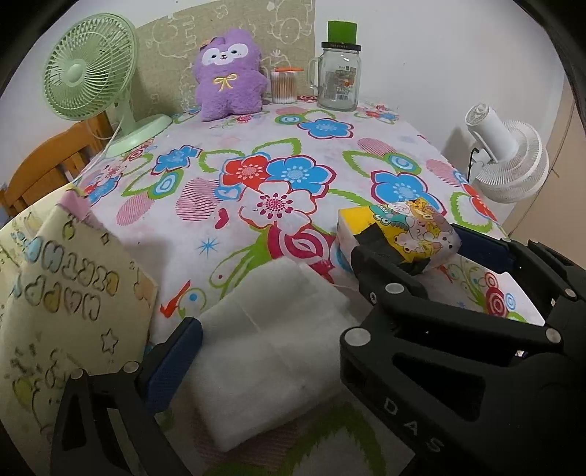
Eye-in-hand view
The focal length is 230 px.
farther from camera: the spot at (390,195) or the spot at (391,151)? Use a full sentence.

Between the spot at (390,195) and the spot at (391,151), the object deeper in the scene is the spot at (391,151).

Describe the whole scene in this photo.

A black gripper reaches over a table covered with a colourful floral cloth, close to a pale, blurry object. Further back are a purple plush toy, a small container of thin sticks and a glass jar with a green lid. A green fan stands on the left and a white fan is on the right.

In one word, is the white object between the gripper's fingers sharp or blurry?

Blurry

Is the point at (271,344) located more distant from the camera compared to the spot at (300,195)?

No

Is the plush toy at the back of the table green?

No, the plush toy is purple.

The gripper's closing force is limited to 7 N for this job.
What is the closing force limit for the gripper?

7 N

